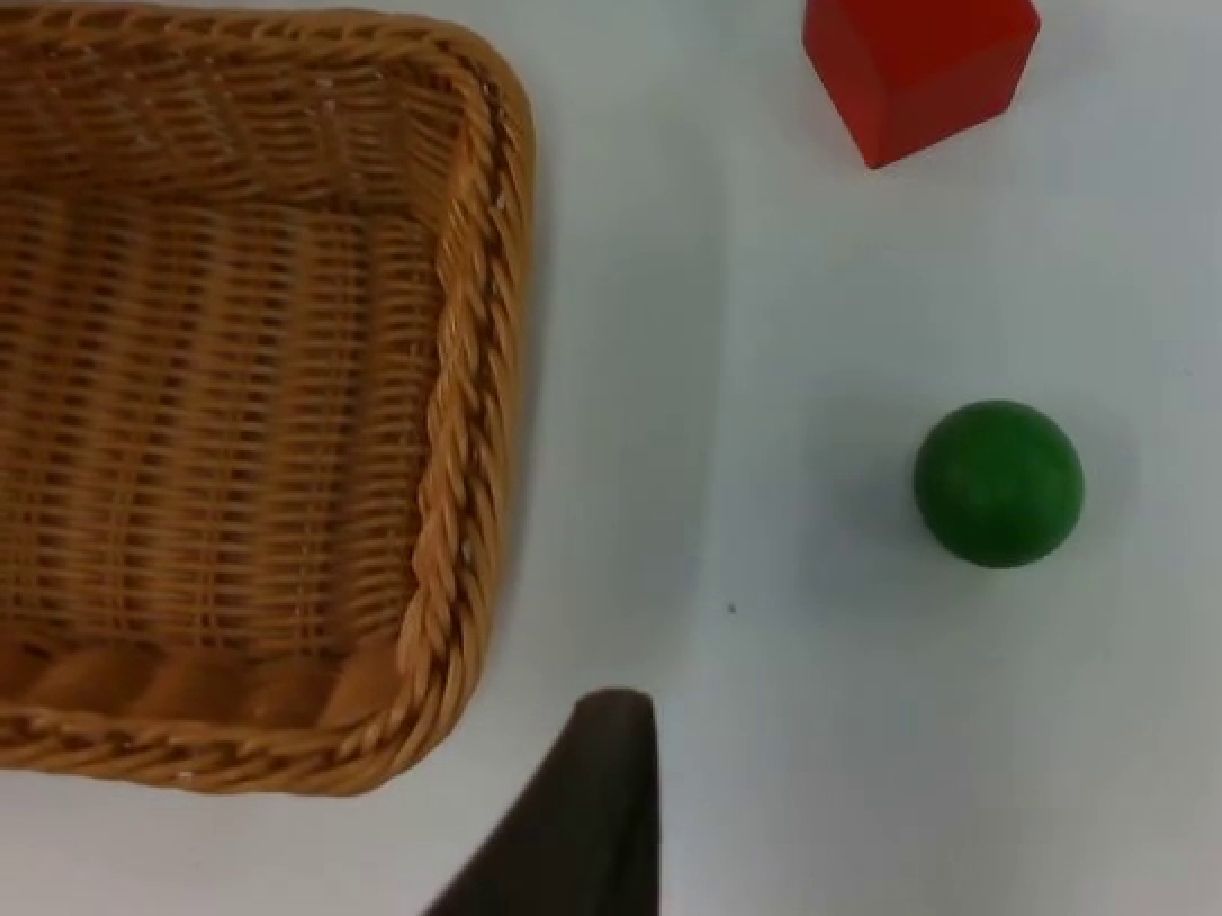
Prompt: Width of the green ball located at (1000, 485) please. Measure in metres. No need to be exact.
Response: around 0.04 m

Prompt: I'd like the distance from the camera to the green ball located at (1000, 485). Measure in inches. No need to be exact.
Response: around 14 in

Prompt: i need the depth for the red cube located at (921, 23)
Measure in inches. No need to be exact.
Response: around 15 in

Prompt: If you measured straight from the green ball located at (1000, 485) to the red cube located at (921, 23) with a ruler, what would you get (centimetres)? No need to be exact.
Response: around 13 cm

